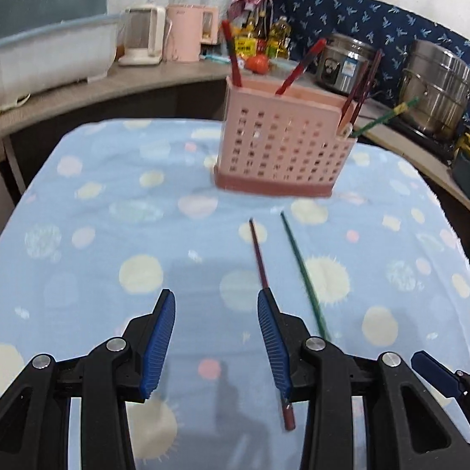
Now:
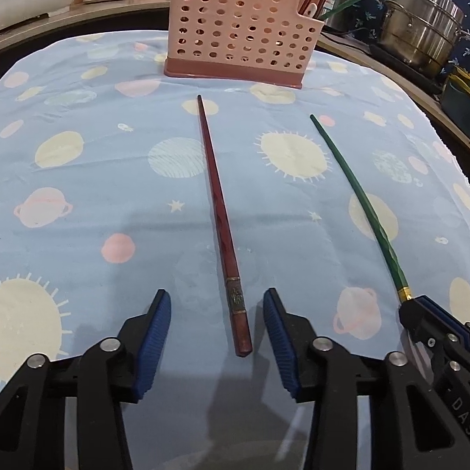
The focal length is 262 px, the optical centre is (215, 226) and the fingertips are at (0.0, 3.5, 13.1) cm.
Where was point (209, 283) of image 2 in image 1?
[270, 390]
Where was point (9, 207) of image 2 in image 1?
[108, 328]
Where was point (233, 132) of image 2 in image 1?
[281, 261]
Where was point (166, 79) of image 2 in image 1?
[220, 195]
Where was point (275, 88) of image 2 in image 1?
[311, 203]
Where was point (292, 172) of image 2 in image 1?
[324, 299]
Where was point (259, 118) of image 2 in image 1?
[300, 243]
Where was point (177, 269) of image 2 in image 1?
[250, 383]
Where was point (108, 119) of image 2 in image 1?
[178, 244]
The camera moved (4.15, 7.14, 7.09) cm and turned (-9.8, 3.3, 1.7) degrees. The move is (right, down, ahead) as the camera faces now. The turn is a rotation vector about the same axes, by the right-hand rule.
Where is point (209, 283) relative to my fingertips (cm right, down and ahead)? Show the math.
Same point in image 1: (270, 390)
Lens distortion: too large to triangulate
Depth by eye ≈ 13.5 cm
Right of the camera = (x − centre x) × depth / focal length = (209 − 215) × 13.5 / 262 = -0.3 cm
Down from the camera = (y − centre y) × depth / focal length = (283 − 226) × 13.5 / 262 = 2.9 cm
From the fingertips = (right, down, depth) − fingertips = (-0.3, 2.9, 13.5) − (0.0, 3.5, 13.1) = (-0.3, -0.6, 0.4) cm
Between the fingers? maybe
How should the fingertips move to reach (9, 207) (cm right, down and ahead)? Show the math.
Same point in image 1: (108, 328)
Lens distortion: too large to triangulate
Depth by eye ≈ 14.4 cm
Right of the camera ≈ -14.7 cm
Down from the camera ≈ -1.4 cm
From the fingertips = (right, down, depth) − fingertips = (-14.7, -1.4, 14.4) − (0.0, 3.5, 13.1) = (-14.7, -4.9, 1.3) cm
Between the fingers? no
